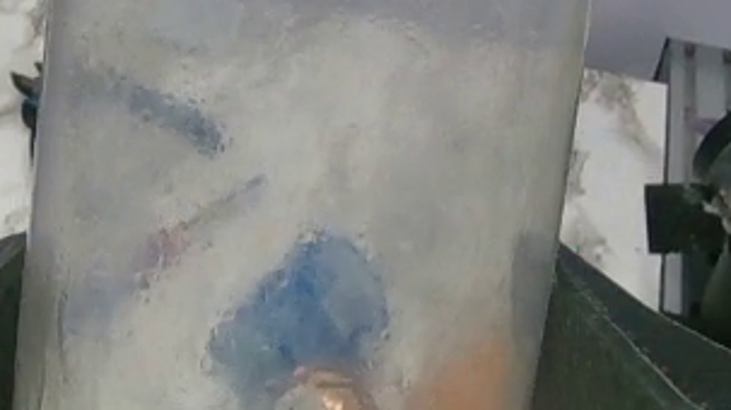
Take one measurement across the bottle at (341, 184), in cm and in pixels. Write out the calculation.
Physical size ~ 6.6 cm
Edge pixels: (38, 154), (561, 206)
Size in the image = sqrt((561 - 38)**2 + (206 - 154)**2) = 526 px
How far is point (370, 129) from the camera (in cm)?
10.4
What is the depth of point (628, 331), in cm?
10.2
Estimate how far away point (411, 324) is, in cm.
10.9
